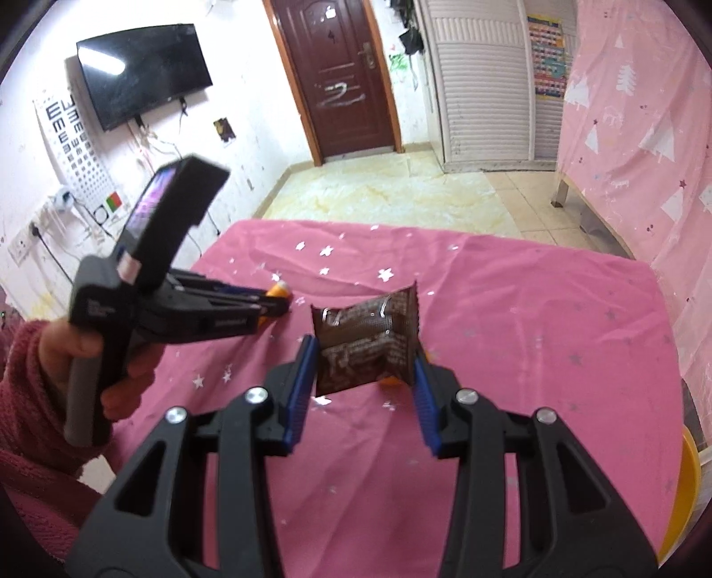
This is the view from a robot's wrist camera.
<question>I'm trying to figure out if the spot at pixel (334,438) or the spot at pixel (419,193) is closer to the camera. Which? Format: JSON</question>
<answer>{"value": "spot at pixel (334,438)"}</answer>
<question>how far between the spot at pixel (334,438) and the spot at pixel (195,100)
Measure in cm. Format: JSON</question>
<answer>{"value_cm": 198.6}</answer>
<question>In this picture, how far from the camera is the spot at pixel (195,100)? Measure in cm. Format: JSON</question>
<answer>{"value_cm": 124.4}</answer>
<question>The spot at pixel (296,438) — depth? Measure in cm. Format: JSON</question>
<answer>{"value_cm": 7.0}</answer>
<question>Which of the spot at pixel (155,354) and the spot at pixel (470,253) is the camera farther from? Format: JSON</question>
<answer>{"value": "spot at pixel (470,253)"}</answer>
<question>Calculate the distance from the spot at pixel (470,253) to the spot at pixel (419,193). Measure in cm. Format: JSON</question>
<answer>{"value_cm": 171.4}</answer>
<question>Camera-to-spot at pixel (464,140) range? Measure in cm. Format: JSON</question>
<answer>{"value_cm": 177.5}</answer>
<question>distance the spot at pixel (296,438) and the spot at pixel (464,140)
Measure in cm. Format: JSON</question>
<answer>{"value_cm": 218.4}</answer>
